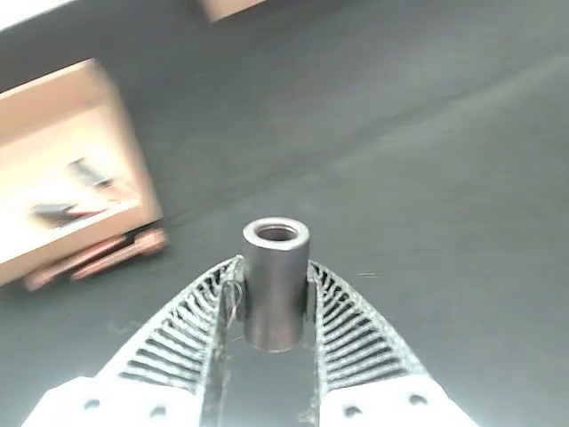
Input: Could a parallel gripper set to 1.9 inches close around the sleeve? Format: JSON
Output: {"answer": true}
